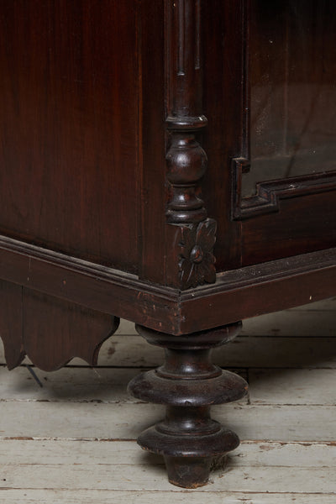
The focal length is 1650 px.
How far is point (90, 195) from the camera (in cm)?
168.7
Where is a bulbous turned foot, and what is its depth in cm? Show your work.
Pixel: (189, 403)
Endpoints: (187, 487), (191, 334)
Size in the image = √((191 - 187)² + (487 - 334)²) = 153 px
Physical size ≈ 15.6 cm
Depth = focal length · physical size / size in the image = 1650 · 15.6 / 153 = 168.2 cm
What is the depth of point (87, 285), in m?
1.687
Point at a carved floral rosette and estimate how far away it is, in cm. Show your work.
Pixel: (197, 254)
Endpoints: (193, 286), (202, 221)
Size in the image = √((202 - 193)² + (286 - 221)²) = 66 px
Physical size ≈ 6.4 cm
Depth = focal length · physical size / size in the image = 1650 · 6.4 / 66 = 160.0 cm
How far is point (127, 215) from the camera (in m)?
1.648
